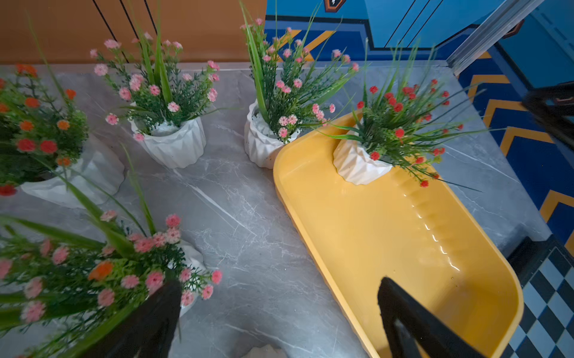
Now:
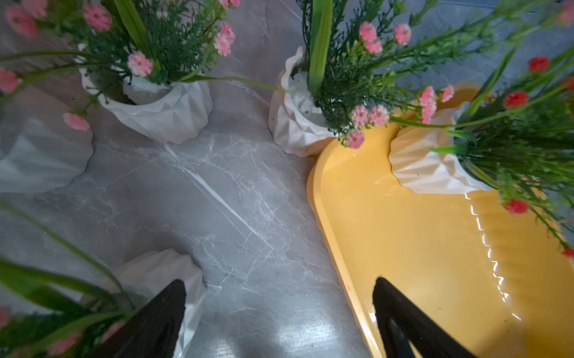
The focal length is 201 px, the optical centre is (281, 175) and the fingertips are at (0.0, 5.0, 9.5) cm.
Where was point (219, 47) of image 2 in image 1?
[209, 98]
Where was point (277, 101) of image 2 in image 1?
[246, 130]
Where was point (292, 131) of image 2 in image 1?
[258, 146]
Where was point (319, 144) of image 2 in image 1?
[276, 151]
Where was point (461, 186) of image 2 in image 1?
[374, 168]
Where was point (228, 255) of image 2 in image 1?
[222, 243]
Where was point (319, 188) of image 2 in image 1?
[279, 180]
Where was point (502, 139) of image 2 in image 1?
[373, 129]
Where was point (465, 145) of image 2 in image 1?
[358, 136]
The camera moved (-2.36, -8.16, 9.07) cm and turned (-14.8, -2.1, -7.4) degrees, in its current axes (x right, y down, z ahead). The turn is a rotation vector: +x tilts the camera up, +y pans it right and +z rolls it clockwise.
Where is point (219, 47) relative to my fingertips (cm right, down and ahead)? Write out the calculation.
Match in image 1: (209, 98)
Lens distortion: small, but non-square pixels can throw off triangulation
Depth ≈ 11.5 cm
Right of the camera ≈ -3.5 cm
Down from the camera ≈ -6.9 cm
Offset = (right, down, depth) - fingertips = (-3.5, -6.9, 11.5) - (0.0, 5.0, 9.5) = (-3.5, -11.9, 2.0) cm
Between the fingers? no
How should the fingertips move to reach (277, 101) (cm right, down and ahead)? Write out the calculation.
Match in image 1: (246, 130)
Lens distortion: small
Without the rotation = (246, 130) rotated by (14.8, 2.1, 7.4) degrees = (261, 67)
Parallax in y = 67 - 101 = -34 px
Pixels from centre = 67 - 175 = -108 px
Depth = (focal length × move down - pixels from centre × move ahead) / parallax = (201 × (-8.16) - (-108) × 9.07) / (-34) = (-1640.16 - (-979.56)) / (-34) = -660.6 / (-34) = 19.4 cm
Right of the camera ≈ -0.4 cm
Down from the camera ≈ -6.7 cm
Offset = (right, down, depth) - fingertips = (-0.4, -6.7, 19.4) - (0.0, 5.0, 9.5) = (-0.4, -11.7, 9.9) cm
Between the fingers? no
